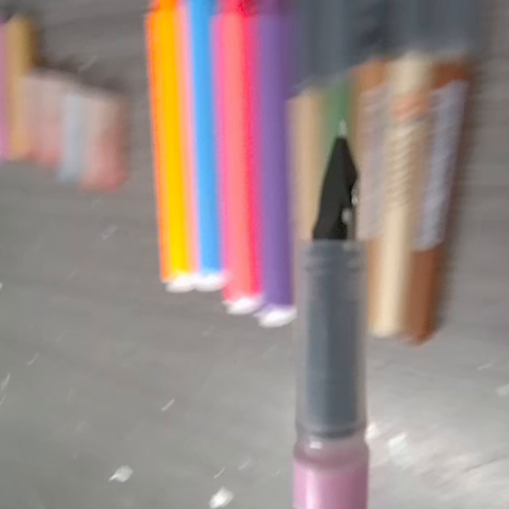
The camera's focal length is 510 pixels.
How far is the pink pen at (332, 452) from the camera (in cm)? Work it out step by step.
Actual span ≈ 1.1 cm
Endpoints: (294, 452), (368, 452)
Span in pixels = 368 − 294 = 74 px
Depth = focal length × actual span ÷ span in pixels = 510 × 1.1 ÷ 74 = 7.6 cm
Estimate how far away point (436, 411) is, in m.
0.178
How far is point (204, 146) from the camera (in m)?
0.189
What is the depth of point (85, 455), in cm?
30.1
